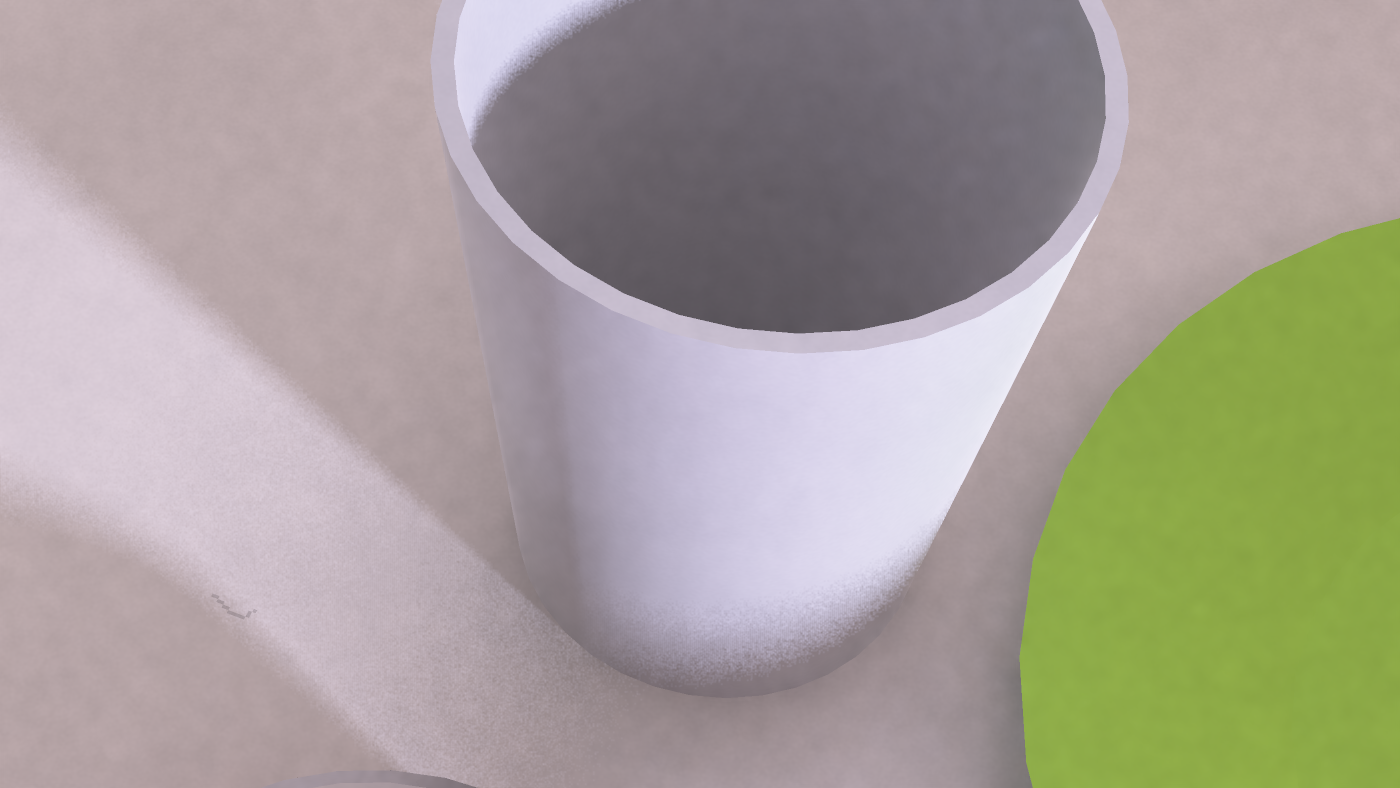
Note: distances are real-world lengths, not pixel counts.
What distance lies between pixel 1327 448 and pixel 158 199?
0.196 m

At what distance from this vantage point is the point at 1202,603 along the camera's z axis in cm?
48.6

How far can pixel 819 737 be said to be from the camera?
1.576 feet

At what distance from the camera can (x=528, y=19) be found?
1.434ft

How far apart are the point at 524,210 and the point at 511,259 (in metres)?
0.063

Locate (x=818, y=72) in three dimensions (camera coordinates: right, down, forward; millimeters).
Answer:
(17, -47, 466)

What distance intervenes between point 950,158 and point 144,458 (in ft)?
0.450

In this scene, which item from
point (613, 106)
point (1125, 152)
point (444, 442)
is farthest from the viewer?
point (1125, 152)

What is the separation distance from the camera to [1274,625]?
490 millimetres

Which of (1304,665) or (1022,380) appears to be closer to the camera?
(1304,665)

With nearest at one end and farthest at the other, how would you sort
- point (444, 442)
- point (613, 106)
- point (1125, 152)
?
1. point (613, 106)
2. point (444, 442)
3. point (1125, 152)

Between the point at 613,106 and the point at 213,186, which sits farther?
the point at 213,186

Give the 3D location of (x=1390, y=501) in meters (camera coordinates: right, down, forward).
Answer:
(0.110, 0.017, 0.506)

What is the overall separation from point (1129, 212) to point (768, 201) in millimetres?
84

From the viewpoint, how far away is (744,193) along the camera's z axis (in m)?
0.486

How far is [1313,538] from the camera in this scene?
500 millimetres

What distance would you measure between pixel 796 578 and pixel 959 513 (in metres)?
0.066

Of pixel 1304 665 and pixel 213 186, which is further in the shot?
pixel 213 186

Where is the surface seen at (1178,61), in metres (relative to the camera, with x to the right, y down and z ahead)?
(0.085, -0.059, 0.563)

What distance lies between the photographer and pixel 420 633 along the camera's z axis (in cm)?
48.6

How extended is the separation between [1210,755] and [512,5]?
15.3 cm

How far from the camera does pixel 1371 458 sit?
1.666 ft

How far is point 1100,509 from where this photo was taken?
0.489m
